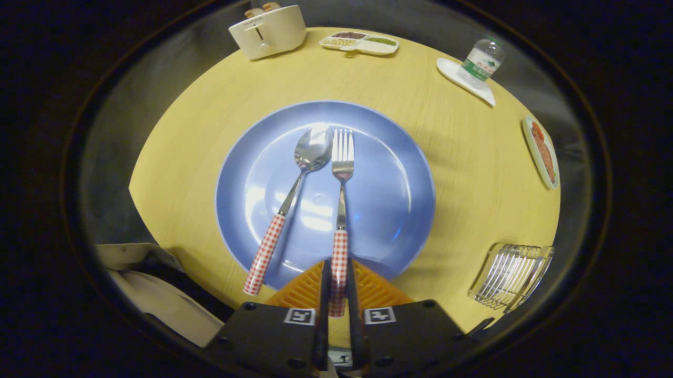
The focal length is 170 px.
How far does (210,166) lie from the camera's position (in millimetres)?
191

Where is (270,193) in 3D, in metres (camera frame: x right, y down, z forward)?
(-0.071, -0.002, 0.165)

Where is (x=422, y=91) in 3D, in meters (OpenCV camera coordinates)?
(0.122, -0.179, 0.188)

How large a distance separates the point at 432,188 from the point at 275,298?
155 millimetres

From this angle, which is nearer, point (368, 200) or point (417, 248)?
point (417, 248)

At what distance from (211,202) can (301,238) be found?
140 millimetres

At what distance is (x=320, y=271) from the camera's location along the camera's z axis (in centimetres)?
12.4

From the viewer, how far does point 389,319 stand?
0.056m

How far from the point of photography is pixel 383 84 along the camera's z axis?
0.191m

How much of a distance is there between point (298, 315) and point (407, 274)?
0.469 feet

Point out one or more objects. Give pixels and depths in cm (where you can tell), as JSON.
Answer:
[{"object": "fork", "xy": [342, 199], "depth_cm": 15.9}, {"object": "blue plate", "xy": [399, 210], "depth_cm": 15.8}, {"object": "wire cutlery holder", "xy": [511, 275]}]

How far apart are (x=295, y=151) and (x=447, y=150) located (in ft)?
0.578

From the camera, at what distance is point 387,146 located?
162 millimetres

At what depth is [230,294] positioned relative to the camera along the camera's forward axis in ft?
0.539

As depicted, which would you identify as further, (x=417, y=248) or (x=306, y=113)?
(x=306, y=113)

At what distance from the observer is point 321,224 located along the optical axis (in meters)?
0.161

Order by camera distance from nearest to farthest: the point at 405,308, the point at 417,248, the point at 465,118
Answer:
1. the point at 405,308
2. the point at 417,248
3. the point at 465,118

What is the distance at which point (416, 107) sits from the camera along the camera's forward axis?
184mm
